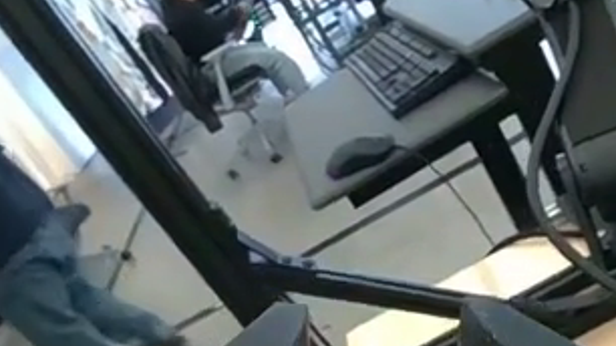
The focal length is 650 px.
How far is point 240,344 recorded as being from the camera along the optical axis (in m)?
0.08

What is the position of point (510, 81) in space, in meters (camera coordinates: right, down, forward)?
(0.312, -0.140, 1.003)

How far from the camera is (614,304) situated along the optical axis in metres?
0.58

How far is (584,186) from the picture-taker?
0.33 metres

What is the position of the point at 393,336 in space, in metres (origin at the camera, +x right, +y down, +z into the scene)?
(0.097, 0.185, 0.727)

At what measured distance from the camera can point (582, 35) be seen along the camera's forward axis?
13.68 inches

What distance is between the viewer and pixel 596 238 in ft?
1.12

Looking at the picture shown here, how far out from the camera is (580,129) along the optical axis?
336mm

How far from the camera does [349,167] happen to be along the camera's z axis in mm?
1016

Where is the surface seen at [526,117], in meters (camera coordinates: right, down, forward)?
(0.339, -0.085, 1.005)

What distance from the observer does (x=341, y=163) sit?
1.02 m

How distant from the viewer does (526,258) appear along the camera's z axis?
72.6 centimetres
